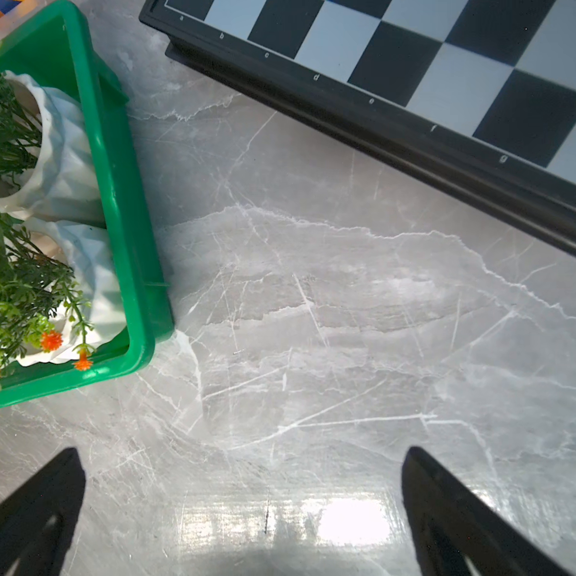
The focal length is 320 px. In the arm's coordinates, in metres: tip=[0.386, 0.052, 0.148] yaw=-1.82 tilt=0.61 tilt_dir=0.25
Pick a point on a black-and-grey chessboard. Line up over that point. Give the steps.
Black-and-grey chessboard: pixel (556, 90)
Going straight down, the gripper lands at: (306, 373)
Gap right in the picture ≈ 0.125 m
Gap up in the picture ≈ 0.139 m
Picture right, in the arm's axes = (cos(yaw), sin(yaw)) = (cos(-1.82), sin(-1.82)) = (-0.247, -0.969)
Picture up, in the arm's axes = (-sin(yaw), cos(yaw)) = (0.969, -0.247)
Move = gap right · picture right + gap up · picture up = 0.125 · (-0.247, -0.969) + 0.139 · (0.969, -0.247) = (0.104, -0.155) m
Target = tip + move = (0.386, 0.052) + (0.104, -0.155) = (0.490, -0.103) m
Distance to move = √(0.104² + (-0.155)²) = 0.187 m
Lined up to begin with (within 0.02 m)? 0.187 ≥ 0.02, so no
